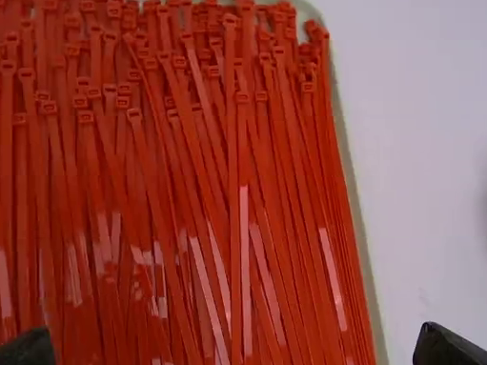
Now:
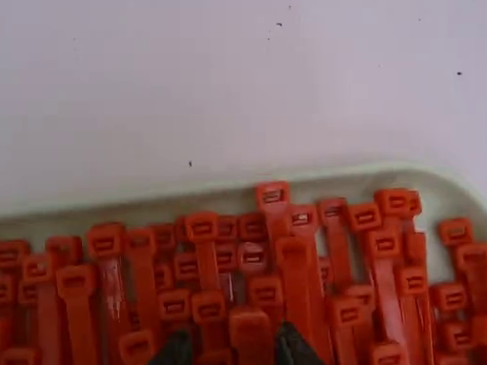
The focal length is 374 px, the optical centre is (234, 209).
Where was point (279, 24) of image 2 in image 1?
out of view
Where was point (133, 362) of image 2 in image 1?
[185, 42]
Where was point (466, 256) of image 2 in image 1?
[313, 32]
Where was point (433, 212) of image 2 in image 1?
[302, 18]
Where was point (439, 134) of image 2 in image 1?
out of view
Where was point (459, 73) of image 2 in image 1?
out of view
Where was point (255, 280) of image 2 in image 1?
[231, 20]
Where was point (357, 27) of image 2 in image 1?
out of view
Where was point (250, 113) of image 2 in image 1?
out of view
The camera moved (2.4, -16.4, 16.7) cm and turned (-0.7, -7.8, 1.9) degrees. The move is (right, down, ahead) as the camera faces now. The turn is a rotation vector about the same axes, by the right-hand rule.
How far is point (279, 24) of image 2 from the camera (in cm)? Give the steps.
In image 1: out of view, so can't triangulate
Estimated depth: about 13.9 cm
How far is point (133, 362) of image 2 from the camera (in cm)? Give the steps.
In image 1: (185, 42)
Lens distortion: small
Corrected for the turn = (185, 42) rotated by (0.7, 7.8, -1.9) degrees = (231, 39)
Disparity in y = 39 - 362 = -323 px
Pixels from centre = 39 - 209 = -170 px
Depth = (focal length * move down - pixels from centre * move ahead) / disparity = (374 * (-16.4) - (-170) * 16.7) / (-323) = (-6133.6 - (-2839)) / (-323) = -3294.6 / (-323) = 10.2 cm
